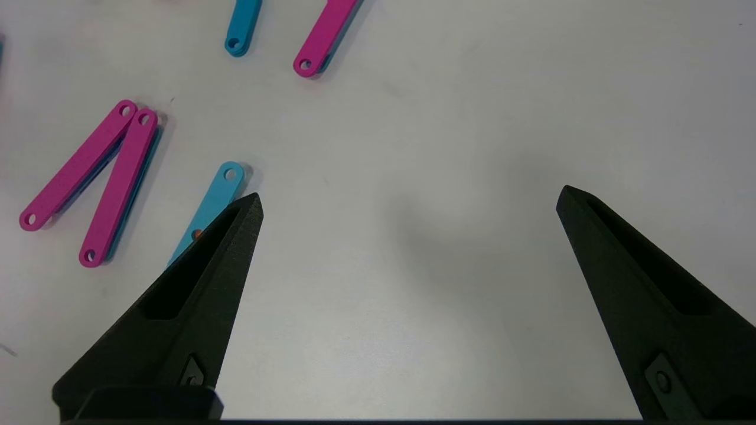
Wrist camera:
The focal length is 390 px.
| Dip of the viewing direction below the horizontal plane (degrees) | 76 |
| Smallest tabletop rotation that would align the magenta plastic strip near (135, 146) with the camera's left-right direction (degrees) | 72 |
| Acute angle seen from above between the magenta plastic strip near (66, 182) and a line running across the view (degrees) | 50 |
